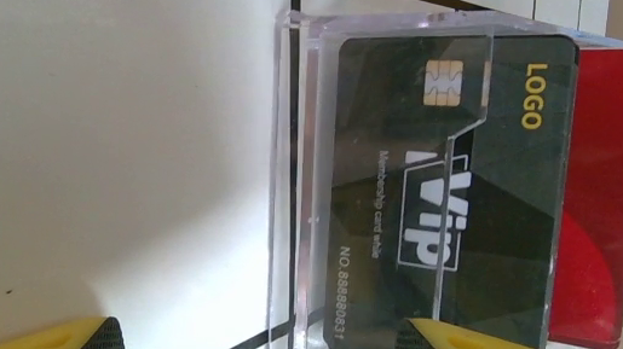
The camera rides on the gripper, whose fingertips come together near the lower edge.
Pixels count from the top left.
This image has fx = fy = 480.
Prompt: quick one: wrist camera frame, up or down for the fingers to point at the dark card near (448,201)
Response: up

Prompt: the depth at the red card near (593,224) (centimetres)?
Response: 13.7

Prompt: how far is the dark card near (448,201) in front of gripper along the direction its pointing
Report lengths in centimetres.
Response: 3.4

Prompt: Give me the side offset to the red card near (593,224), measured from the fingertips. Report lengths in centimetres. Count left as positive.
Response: -9.7

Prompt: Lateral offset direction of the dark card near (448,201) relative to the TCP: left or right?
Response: right

